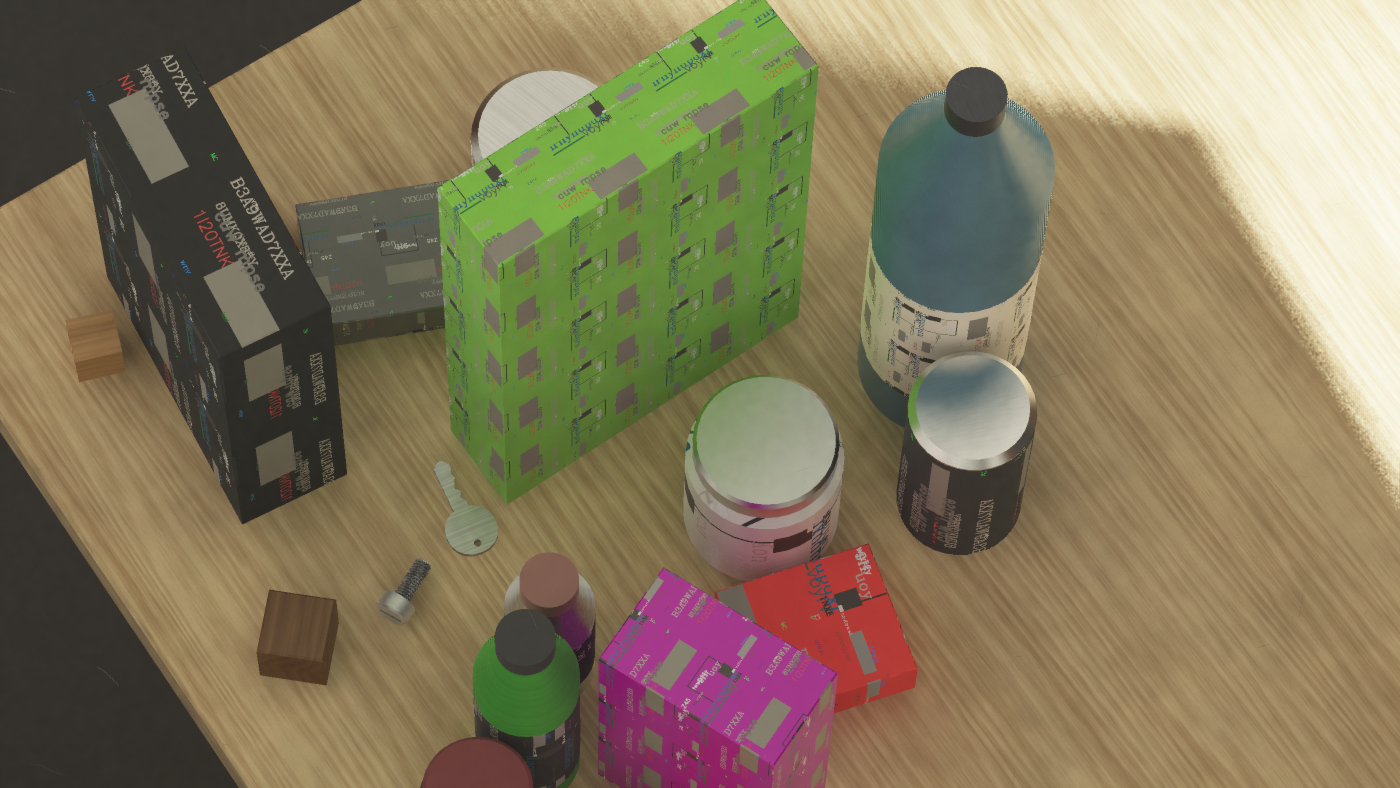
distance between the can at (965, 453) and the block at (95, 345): 1.6 feet
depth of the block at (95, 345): 9.7 feet
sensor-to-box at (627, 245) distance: 9.0 feet
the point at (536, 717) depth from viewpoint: 9.1 feet
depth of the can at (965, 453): 9.3 feet
